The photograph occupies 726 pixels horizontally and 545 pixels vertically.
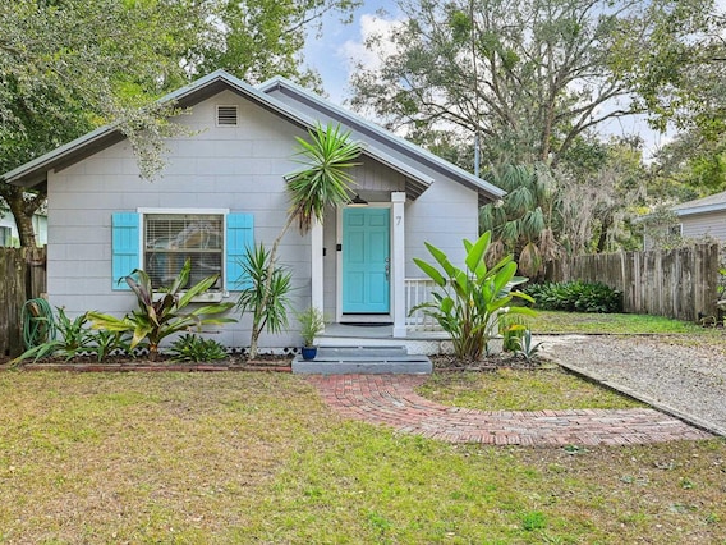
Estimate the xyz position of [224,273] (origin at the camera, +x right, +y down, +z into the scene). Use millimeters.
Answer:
(-2171, 10, 8295)

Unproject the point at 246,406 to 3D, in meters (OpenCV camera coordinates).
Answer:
(-1.24, 1.42, 5.63)

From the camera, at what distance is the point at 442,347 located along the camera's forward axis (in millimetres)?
8385

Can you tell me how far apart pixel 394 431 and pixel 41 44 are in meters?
5.69

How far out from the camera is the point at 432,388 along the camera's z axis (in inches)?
258

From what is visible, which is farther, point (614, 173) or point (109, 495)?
point (614, 173)

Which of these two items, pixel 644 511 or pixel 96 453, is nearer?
pixel 644 511

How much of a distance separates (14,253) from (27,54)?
154 inches

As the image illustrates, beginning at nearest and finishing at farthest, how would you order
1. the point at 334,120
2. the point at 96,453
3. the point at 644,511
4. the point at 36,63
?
the point at 644,511 < the point at 96,453 < the point at 36,63 < the point at 334,120

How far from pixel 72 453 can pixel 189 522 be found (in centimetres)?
169

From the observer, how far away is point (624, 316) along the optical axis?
46.5ft

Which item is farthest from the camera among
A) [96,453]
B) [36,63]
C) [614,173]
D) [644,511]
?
[614,173]

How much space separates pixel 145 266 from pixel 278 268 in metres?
2.07

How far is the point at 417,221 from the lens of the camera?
957 cm

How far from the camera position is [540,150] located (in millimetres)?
23562

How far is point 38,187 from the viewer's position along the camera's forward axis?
28.0 ft

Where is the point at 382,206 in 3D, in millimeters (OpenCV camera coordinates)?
(358, -1199, 9720)

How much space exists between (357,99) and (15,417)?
22255 mm

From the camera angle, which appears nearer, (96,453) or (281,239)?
(96,453)

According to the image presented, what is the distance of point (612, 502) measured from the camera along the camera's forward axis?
3.48m

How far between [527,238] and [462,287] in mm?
11210

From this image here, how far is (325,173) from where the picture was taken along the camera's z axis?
7.43 meters

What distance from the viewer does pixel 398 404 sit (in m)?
5.80
